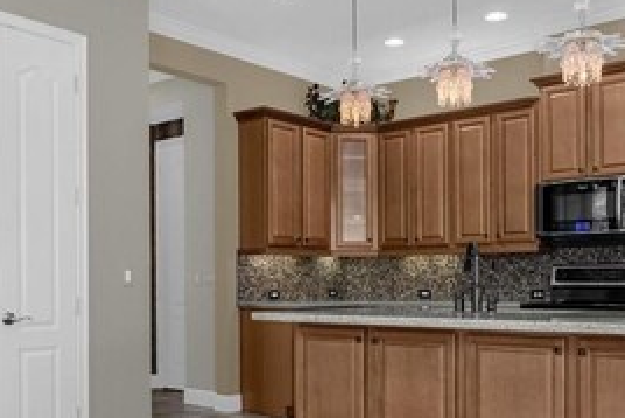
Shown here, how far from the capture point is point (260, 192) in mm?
6774

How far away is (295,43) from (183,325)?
317 cm

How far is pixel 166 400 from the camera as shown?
7426mm

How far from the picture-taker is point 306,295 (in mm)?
7396

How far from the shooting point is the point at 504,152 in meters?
6.42

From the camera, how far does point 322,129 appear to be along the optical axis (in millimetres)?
7287

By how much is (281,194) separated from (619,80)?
294 centimetres

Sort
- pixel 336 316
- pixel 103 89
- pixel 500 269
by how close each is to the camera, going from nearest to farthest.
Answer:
pixel 336 316
pixel 103 89
pixel 500 269

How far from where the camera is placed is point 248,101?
7.09 meters

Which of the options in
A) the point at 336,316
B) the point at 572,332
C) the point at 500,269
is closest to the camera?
the point at 572,332

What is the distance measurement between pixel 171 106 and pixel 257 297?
2470mm

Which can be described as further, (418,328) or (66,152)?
(66,152)

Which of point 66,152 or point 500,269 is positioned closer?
point 66,152

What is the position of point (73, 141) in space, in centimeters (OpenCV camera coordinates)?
(-148, -40, 475)

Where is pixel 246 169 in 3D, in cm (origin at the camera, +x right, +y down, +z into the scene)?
(-60, -33, 692)

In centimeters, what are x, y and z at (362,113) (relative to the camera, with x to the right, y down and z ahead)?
(29, -53, 438)

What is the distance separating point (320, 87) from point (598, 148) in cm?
288

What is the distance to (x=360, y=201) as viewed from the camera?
731 cm

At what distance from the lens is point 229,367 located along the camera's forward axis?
6.80 meters

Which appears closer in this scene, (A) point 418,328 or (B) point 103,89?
(A) point 418,328

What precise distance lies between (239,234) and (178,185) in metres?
1.62

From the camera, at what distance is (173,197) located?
27.1 ft

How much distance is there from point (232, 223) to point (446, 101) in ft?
10.5
